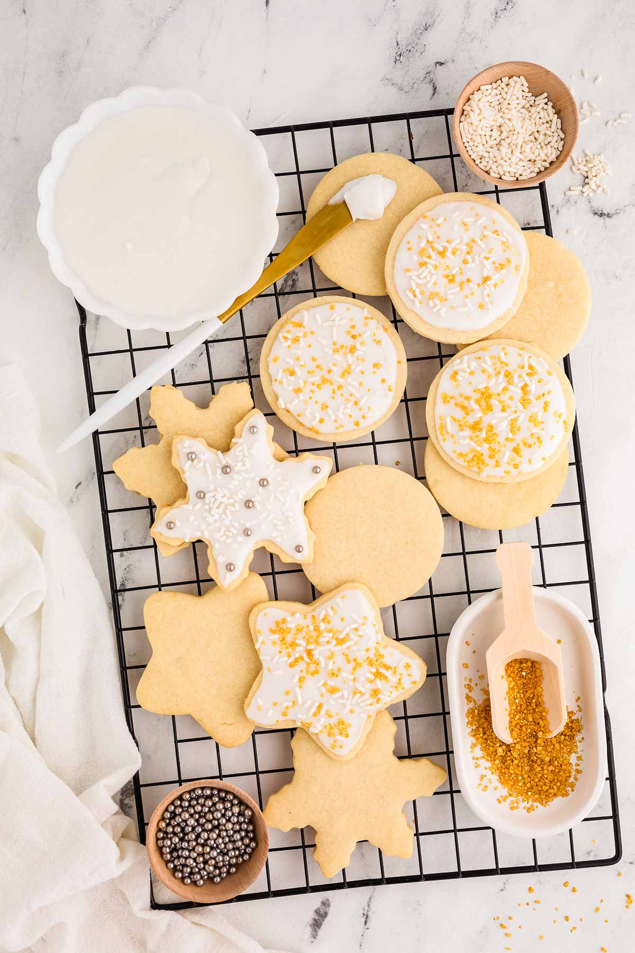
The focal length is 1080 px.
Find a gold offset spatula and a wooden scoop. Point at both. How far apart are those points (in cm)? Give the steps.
Gold offset spatula: pixel (208, 328), depth ≈ 56.3 cm
Wooden scoop: pixel (522, 643), depth ≈ 56.1 cm
Difference across the image ≈ 23.2 cm
Depth difference = 56.3 − 56.1 = 0.2 cm
Total distance = √(difference across the image² + depth difference²) = √(23.2² + 0.2²) = 23.2 cm
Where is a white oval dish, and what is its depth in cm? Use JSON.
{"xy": [576, 686], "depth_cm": 58.3}
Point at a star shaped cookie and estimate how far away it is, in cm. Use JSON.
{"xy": [352, 796], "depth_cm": 57.2}
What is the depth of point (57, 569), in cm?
58.7
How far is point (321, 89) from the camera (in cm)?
60.1
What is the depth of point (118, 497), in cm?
60.1
